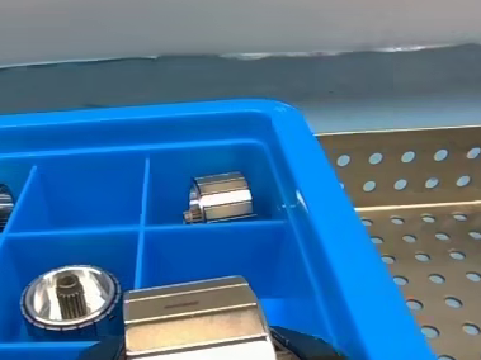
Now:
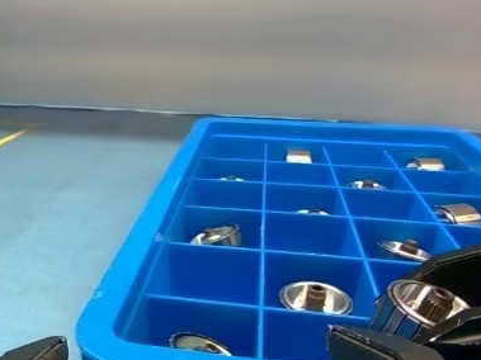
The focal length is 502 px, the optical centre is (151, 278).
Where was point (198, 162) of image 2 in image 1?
out of view
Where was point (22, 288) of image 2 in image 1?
out of view
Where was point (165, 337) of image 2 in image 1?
out of view
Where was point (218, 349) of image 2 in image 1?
out of view
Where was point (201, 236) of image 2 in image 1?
out of view
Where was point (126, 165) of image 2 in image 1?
out of view
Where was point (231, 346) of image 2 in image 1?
out of view
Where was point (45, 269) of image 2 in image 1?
out of view
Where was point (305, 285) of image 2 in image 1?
out of view
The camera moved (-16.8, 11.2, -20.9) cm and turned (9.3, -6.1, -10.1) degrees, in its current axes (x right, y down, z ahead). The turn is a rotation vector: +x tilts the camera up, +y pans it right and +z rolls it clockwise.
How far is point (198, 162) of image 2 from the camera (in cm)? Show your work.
Same point in image 1: out of view, so can't triangulate
Estimated depth ≈ 38.6 cm
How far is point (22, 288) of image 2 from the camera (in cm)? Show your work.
Same point in image 1: out of view, so can't triangulate
Estimated depth ≈ 30.9 cm
